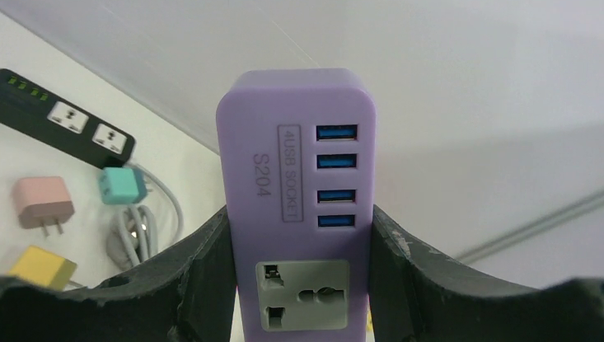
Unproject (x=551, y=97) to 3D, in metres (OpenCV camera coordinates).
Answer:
(0.443, -0.130, 0.617)

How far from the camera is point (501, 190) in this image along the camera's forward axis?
792 mm

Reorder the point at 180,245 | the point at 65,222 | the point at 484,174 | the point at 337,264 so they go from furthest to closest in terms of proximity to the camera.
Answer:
1. the point at 484,174
2. the point at 65,222
3. the point at 337,264
4. the point at 180,245

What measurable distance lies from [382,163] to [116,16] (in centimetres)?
51.2

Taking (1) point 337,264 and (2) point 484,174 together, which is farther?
(2) point 484,174

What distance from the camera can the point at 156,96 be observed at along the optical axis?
0.57m

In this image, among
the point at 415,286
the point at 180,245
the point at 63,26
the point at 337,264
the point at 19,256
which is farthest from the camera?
the point at 63,26

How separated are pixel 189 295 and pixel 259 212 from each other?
41 millimetres

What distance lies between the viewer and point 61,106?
16.45 inches

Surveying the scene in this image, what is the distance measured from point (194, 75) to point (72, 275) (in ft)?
1.07

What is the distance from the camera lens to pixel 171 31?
505mm

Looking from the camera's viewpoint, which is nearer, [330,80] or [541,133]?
[330,80]

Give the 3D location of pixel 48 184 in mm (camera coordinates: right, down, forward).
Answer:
(-258, 13, 364)

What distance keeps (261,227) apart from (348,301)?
0.04 meters

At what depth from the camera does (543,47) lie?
21.57 inches

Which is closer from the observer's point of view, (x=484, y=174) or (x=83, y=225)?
(x=83, y=225)

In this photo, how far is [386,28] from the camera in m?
0.52

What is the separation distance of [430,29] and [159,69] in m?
0.41

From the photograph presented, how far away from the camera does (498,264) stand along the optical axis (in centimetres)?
91.0

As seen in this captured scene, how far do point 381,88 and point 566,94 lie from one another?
1.096 feet

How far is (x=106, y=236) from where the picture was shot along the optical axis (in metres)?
0.41

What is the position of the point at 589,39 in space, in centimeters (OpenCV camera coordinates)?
(44.9, -20.6, 54.0)

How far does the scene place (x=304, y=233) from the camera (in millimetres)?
120
